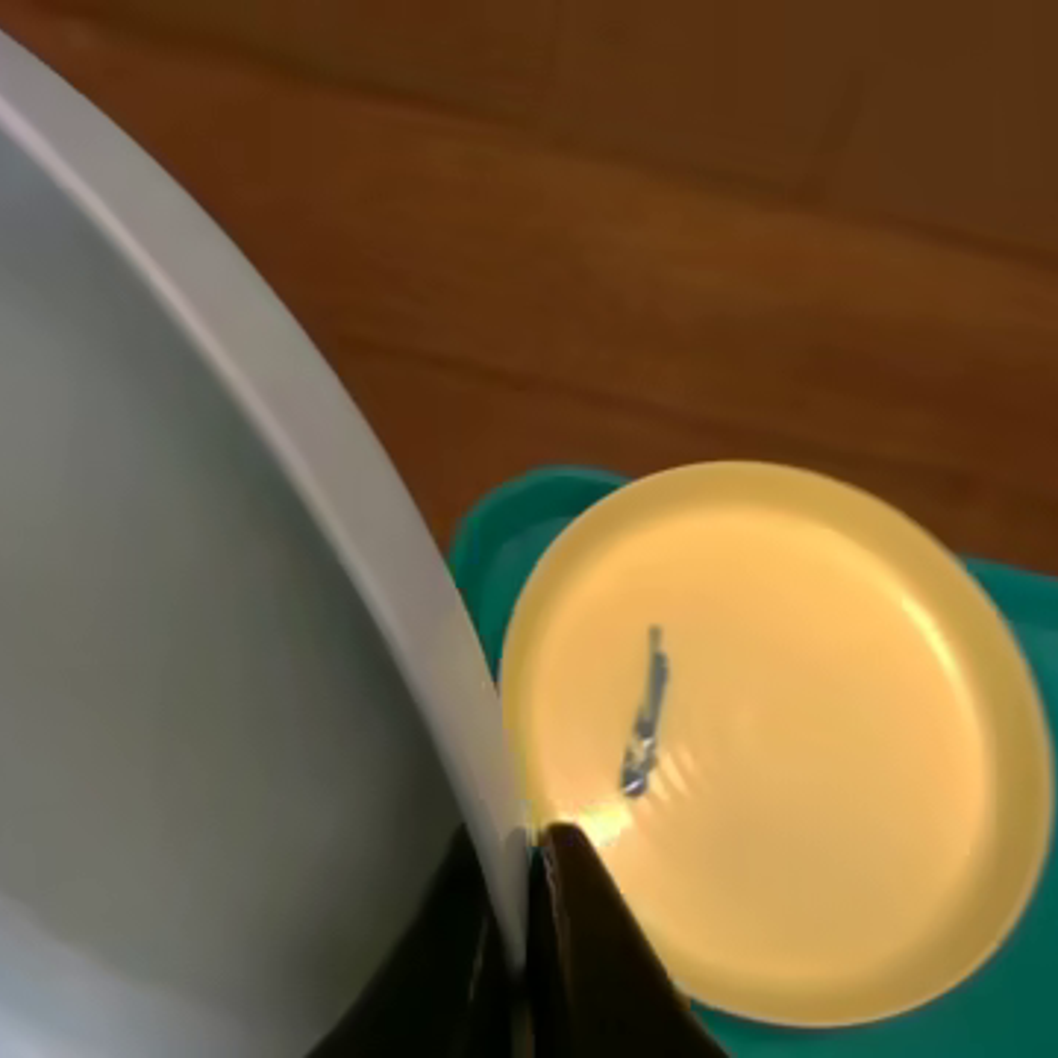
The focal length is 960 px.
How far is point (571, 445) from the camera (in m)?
0.390
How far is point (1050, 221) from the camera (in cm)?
47.8
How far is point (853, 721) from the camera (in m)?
0.335
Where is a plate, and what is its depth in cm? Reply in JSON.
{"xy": [777, 730], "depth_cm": 33.1}
